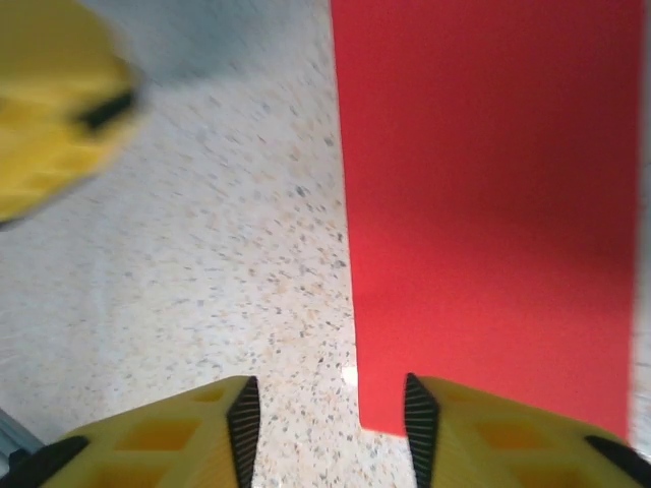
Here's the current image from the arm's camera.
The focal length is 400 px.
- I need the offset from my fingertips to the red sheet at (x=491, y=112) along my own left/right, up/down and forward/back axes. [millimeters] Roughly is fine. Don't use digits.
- fifty-six millimetres right, then fifty-four millimetres up, then seventy-seven millimetres forward
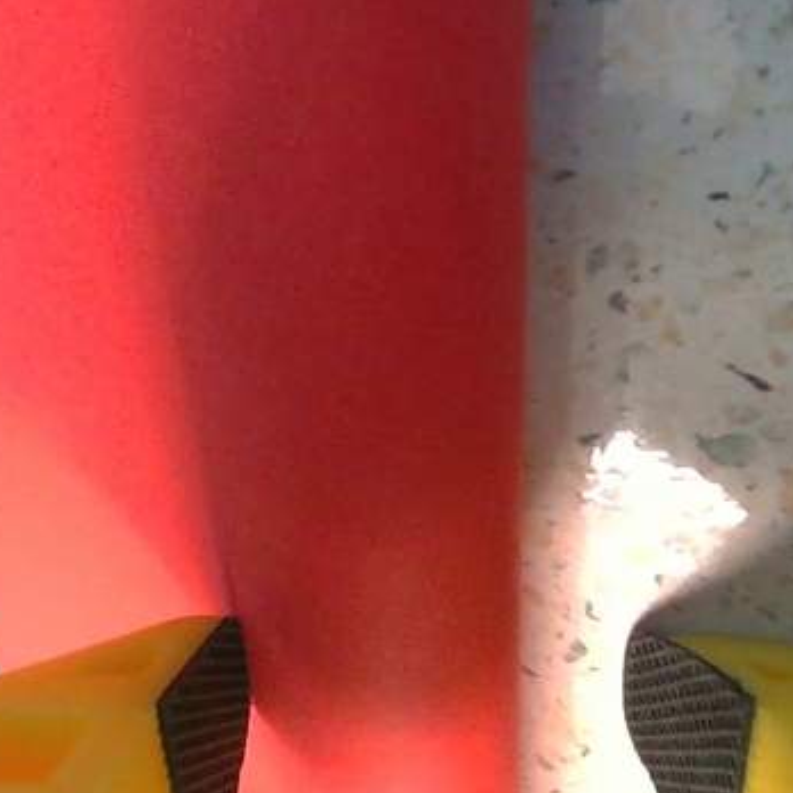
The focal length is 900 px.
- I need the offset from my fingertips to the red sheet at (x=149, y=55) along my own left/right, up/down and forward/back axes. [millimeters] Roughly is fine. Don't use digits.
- twenty-seven millimetres left, then fifty-nine millimetres up, then twelve millimetres forward
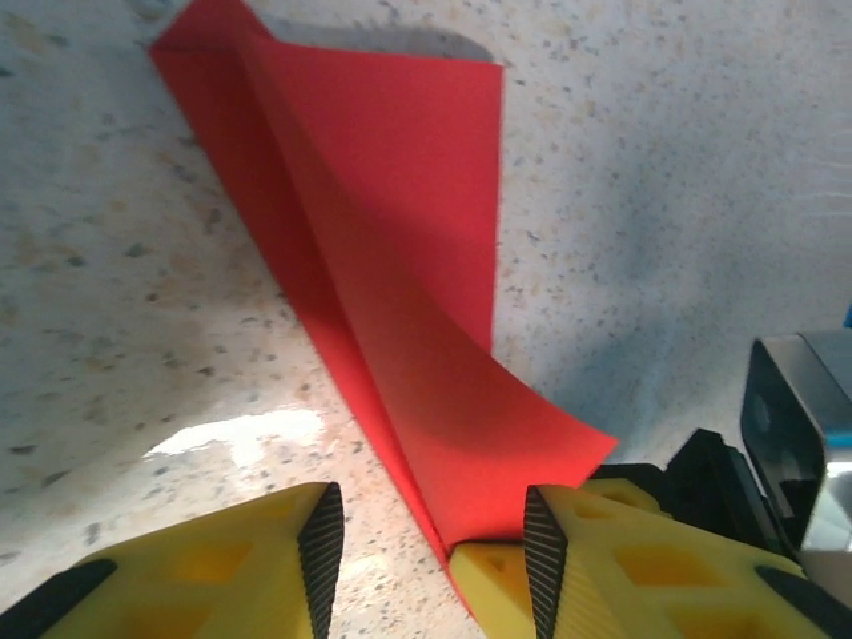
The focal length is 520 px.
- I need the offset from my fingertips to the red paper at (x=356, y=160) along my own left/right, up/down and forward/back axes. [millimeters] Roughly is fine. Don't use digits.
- seventeen millimetres left, then fifty-three millimetres up, then forty-five millimetres forward
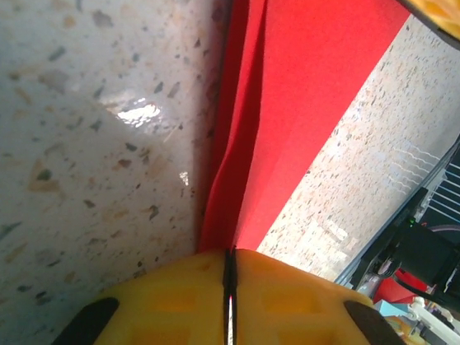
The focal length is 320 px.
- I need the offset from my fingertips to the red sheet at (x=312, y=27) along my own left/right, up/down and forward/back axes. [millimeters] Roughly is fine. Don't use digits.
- nineteen millimetres right, then sixty-four millimetres up, then fourteen millimetres forward
